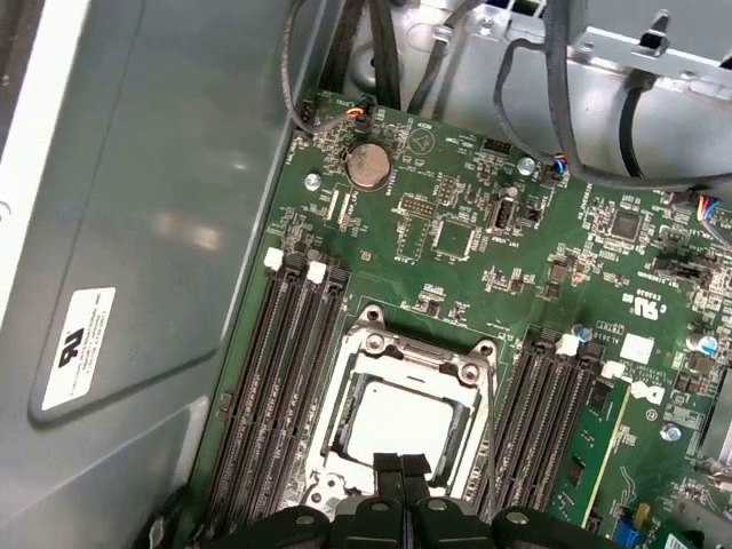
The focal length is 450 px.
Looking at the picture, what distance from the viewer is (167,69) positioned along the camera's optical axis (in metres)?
0.11

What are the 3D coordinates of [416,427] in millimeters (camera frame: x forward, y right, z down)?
(208, 23, 68)

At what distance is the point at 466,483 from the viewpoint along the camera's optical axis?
0.21 m

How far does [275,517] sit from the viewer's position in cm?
9.9

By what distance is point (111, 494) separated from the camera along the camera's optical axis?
159 millimetres

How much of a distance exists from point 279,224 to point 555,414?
0.515 feet

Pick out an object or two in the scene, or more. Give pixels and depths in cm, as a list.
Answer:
- cpu cover (418, 358): 21.0 cm

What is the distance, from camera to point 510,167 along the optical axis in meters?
0.21

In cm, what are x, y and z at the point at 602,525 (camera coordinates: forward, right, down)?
(21.1, 11.2, 11.6)

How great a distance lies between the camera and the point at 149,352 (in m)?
0.15

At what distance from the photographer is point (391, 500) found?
10.8 cm

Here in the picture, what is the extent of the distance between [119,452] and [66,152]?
0.11 meters

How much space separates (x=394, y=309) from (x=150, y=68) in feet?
0.47

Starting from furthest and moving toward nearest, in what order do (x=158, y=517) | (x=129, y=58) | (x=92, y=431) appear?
(x=158, y=517)
(x=92, y=431)
(x=129, y=58)

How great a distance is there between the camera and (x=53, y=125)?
0.07 meters

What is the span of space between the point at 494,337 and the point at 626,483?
92 mm

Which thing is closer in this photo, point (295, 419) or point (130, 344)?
point (130, 344)

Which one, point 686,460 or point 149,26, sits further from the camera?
point 686,460
